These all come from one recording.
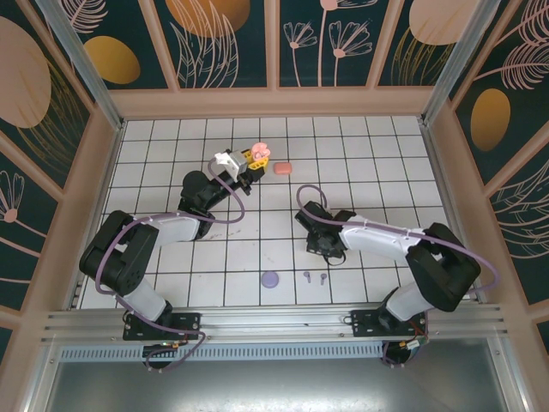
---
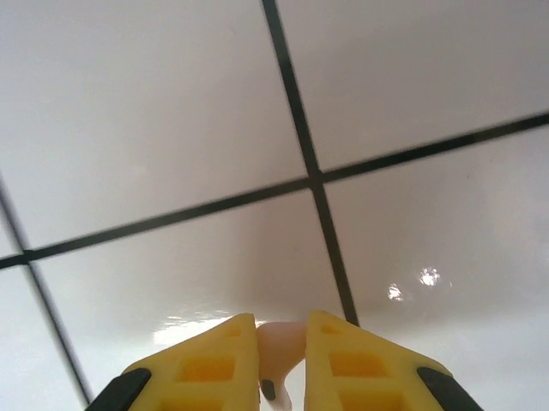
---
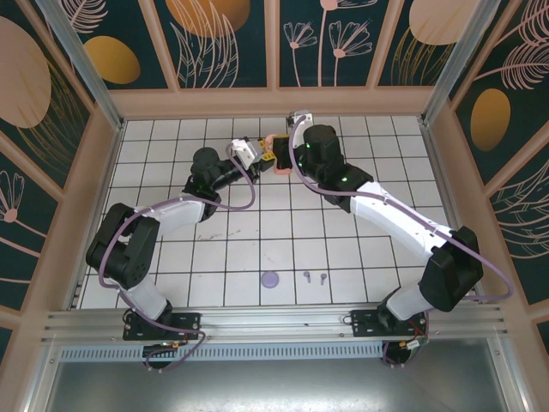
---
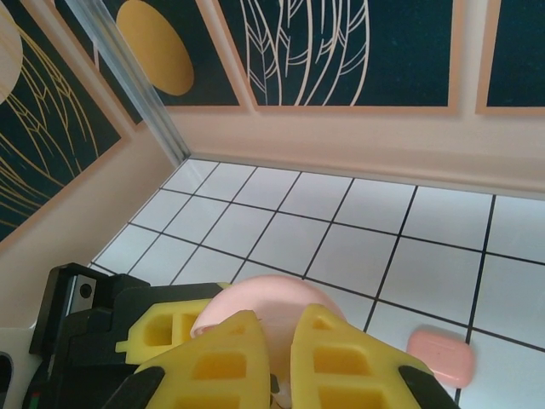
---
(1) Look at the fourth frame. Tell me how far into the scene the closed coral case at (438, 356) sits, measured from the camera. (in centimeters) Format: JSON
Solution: {"result_cm": 32.4}
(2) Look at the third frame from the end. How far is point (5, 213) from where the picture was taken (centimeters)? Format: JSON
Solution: {"result_cm": 11.1}
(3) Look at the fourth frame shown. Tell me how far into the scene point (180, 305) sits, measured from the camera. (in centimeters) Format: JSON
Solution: {"result_cm": 11.6}
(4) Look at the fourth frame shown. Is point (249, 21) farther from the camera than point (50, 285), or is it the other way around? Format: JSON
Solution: {"result": "point (249, 21)"}
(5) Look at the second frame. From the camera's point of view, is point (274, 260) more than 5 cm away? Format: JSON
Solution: {"result": true}
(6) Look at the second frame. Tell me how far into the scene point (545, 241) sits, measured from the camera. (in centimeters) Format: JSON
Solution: {"result_cm": 9.7}
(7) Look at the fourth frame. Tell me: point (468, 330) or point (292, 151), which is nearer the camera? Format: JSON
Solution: {"result": "point (468, 330)"}
